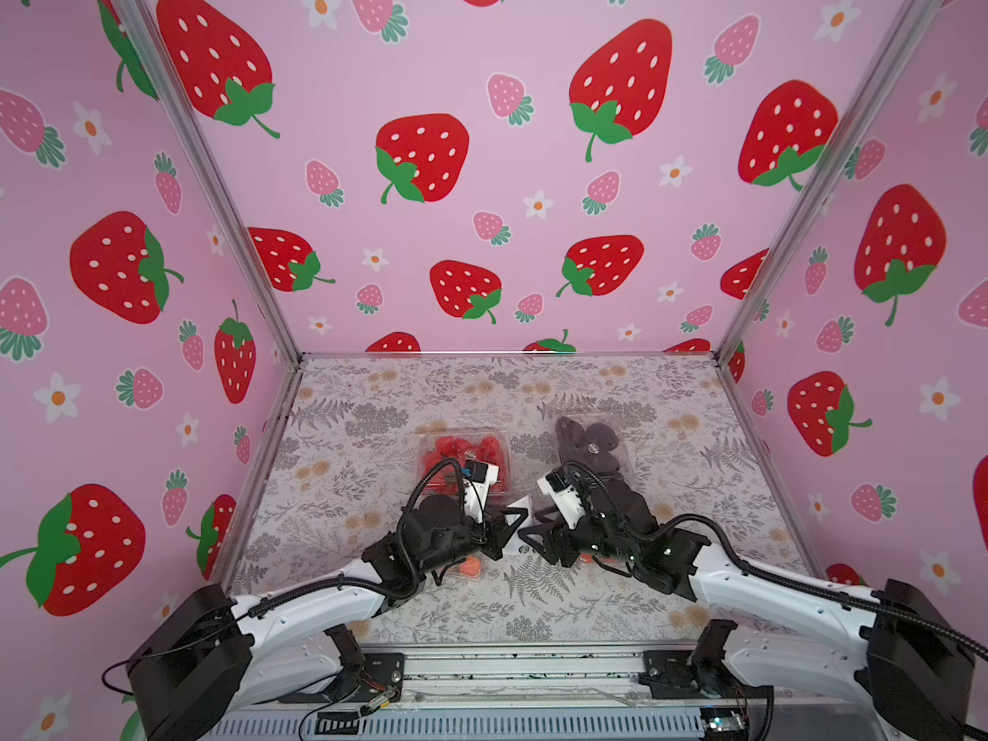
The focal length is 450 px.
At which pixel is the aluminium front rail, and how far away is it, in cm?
(454, 691), 74.6 cm
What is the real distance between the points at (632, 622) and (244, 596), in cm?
72.1
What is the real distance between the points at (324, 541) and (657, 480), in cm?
71.9
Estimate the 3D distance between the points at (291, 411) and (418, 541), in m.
0.68
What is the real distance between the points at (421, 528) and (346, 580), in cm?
10.7
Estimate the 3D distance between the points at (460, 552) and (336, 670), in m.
0.23
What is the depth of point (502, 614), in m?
0.82
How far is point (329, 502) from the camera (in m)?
0.97
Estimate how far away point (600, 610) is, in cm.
82.5
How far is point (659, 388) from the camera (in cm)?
117.5
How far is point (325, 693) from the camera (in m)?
0.64
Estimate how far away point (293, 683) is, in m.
0.57
